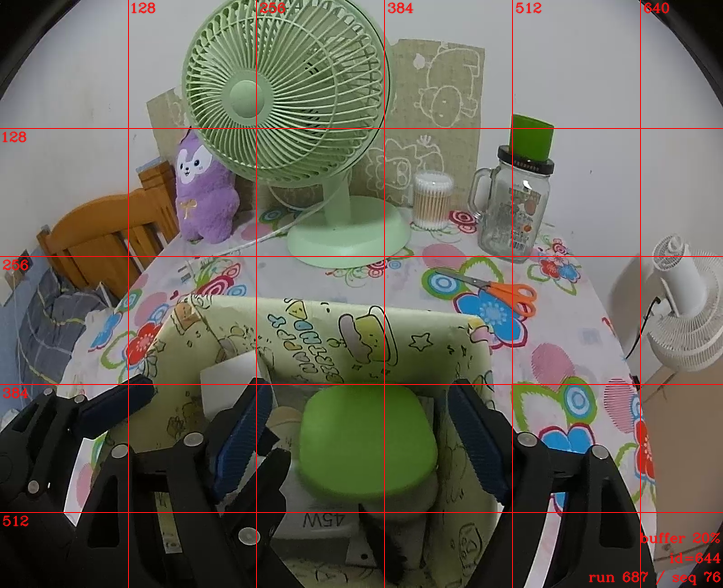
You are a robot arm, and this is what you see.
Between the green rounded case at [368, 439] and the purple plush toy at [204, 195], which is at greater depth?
purple plush toy
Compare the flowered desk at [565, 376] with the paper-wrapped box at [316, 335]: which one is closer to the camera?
paper-wrapped box
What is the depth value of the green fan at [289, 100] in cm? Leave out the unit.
16.2
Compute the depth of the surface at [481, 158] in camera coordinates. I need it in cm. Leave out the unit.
36.4
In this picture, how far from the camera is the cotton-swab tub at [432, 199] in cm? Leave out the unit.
35.1
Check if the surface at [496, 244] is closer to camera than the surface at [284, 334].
No
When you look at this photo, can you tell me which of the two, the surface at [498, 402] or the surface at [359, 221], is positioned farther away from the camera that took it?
surface at [359, 221]
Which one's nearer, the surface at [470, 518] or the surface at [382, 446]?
surface at [470, 518]
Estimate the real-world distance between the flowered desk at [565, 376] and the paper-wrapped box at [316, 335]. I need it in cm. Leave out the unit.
23.2
